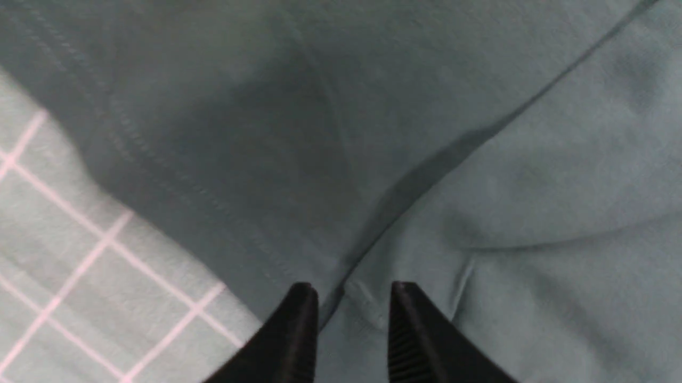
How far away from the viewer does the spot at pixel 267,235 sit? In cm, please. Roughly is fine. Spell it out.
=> Sixteen centimetres.
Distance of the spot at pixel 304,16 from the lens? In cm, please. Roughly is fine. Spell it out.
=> Thirteen centimetres.
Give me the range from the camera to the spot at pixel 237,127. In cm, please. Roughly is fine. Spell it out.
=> Fourteen centimetres.
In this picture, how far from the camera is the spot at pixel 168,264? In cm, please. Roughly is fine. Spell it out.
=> Seventeen centimetres.
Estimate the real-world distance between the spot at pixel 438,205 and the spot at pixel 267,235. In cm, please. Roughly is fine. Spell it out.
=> Six centimetres.
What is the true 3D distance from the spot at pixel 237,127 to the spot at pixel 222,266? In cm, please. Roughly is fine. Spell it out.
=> Five centimetres.
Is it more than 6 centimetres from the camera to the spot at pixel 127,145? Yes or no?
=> Yes.
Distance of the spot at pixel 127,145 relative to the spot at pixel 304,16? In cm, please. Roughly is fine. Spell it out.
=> Seven centimetres.
